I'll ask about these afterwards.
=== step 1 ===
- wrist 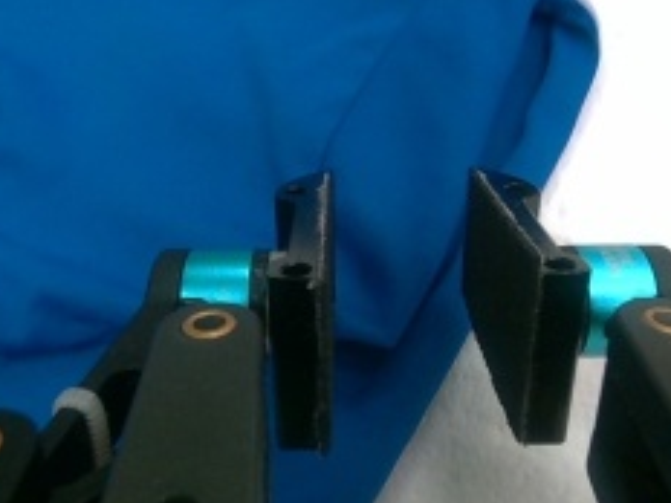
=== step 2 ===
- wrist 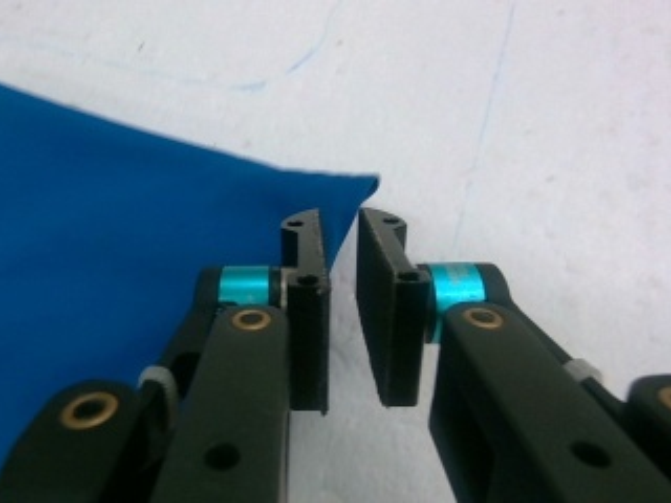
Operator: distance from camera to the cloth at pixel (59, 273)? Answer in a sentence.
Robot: Seen from the camera, the cloth at pixel (59, 273) lies at a depth of 14.3 cm.
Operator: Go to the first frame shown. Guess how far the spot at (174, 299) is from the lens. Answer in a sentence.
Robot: The z-distance from the camera to the spot at (174, 299) is 7.7 cm.
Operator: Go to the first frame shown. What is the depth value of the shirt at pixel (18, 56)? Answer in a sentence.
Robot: Seen from the camera, the shirt at pixel (18, 56) lies at a depth of 16.9 cm.
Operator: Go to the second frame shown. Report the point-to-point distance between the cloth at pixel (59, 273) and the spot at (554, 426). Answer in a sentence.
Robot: The 3D distance between the cloth at pixel (59, 273) and the spot at (554, 426) comes to 14.7 cm.
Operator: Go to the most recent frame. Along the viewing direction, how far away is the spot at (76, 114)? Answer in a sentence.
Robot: The spot at (76, 114) lies at roughly 17.1 cm from the camera.
